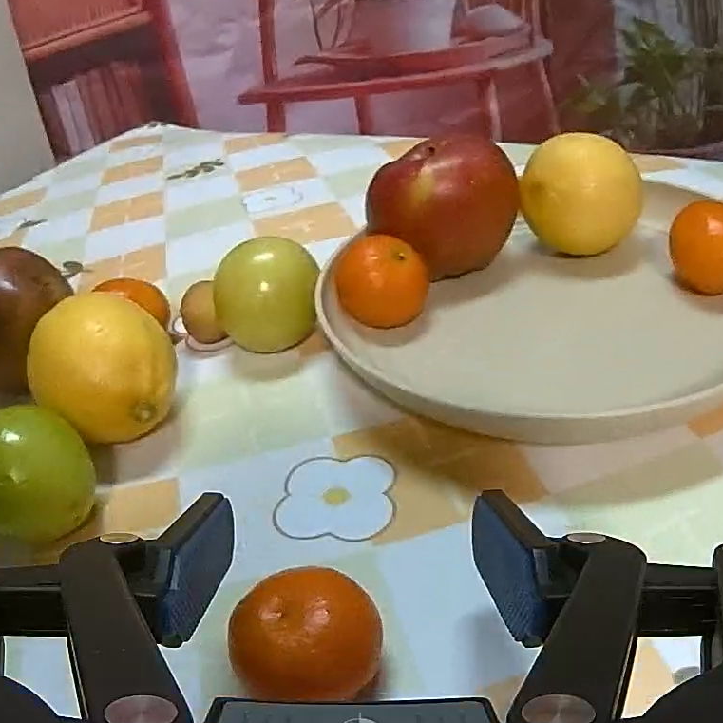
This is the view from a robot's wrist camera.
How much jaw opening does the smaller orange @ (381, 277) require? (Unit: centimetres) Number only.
3.7
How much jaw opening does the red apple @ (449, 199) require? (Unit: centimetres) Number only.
5.8
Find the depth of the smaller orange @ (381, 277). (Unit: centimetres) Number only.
27.3
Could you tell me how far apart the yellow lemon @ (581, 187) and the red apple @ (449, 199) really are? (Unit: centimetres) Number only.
5.8
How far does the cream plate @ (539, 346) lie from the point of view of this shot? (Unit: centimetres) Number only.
26.3
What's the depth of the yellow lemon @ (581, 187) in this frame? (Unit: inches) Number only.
11.1
